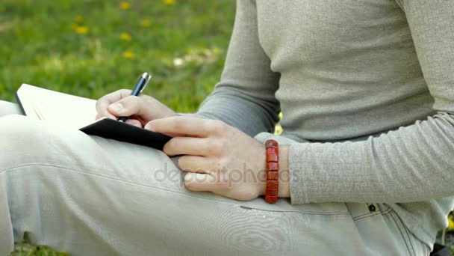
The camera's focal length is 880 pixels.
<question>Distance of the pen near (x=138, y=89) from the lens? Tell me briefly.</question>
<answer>Estimated at 1.154 m.</answer>
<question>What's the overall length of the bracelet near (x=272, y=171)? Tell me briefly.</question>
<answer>Maybe 0.072 m.</answer>
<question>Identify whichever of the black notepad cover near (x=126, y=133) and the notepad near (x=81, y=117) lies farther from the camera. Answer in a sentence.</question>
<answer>The notepad, it's more distant.</answer>
